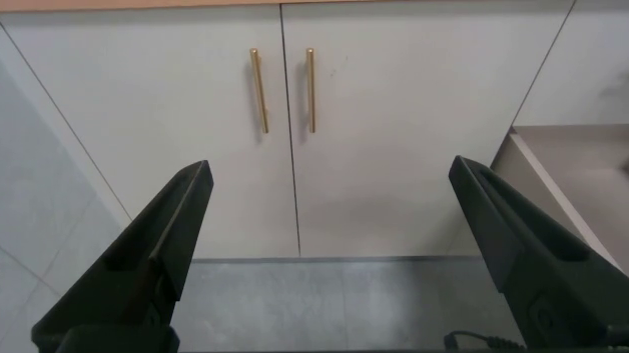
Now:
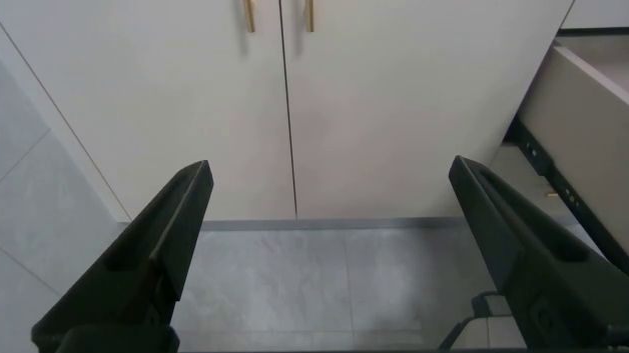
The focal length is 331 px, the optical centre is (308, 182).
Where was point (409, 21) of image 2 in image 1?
[391, 120]
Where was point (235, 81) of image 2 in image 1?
[251, 160]
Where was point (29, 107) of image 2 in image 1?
[82, 179]
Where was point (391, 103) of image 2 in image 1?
[378, 174]
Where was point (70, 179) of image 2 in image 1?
[110, 231]
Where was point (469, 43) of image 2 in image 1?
[440, 134]
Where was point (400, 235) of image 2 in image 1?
[390, 268]
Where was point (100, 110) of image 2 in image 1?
[139, 180]
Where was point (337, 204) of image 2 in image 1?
[334, 246]
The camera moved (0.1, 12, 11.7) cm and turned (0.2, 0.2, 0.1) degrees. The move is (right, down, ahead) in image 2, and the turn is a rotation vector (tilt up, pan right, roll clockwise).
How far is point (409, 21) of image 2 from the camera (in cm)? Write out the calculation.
In image 1: (391, 120)
Lens distortion: small
Corrected for the turn = (391, 120) rotated by (-0.2, -0.2, -0.1) degrees = (390, 121)
Parallax in y = 121 − 21 = 100 px
Pixels from centre = 121 − 182 = -61 px
Depth = (focal length × move down − pixels from centre × move ahead) ÷ parallax = (331 × 12 − (-61) × 11.7) ÷ 100 = (3972 − (-713.7)) ÷ 100 = 4685.7 ÷ 100 = 46.9 cm
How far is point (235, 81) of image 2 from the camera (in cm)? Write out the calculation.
In image 1: (251, 160)
Lens distortion: small
Corrected for the turn = (251, 160) rotated by (-0.2, -0.2, -0.1) degrees = (250, 161)
Parallax in y = 161 − 81 = 80 px
Pixels from centre = 161 − 182 = -21 px
Depth = (focal length × move down − pixels from centre × move ahead) ÷ parallax = (331 × 12 − (-21) × 11.7) ÷ 80 = (3972 − (-245.7)) ÷ 80 = 4217.7 ÷ 80 = 52.7 cm
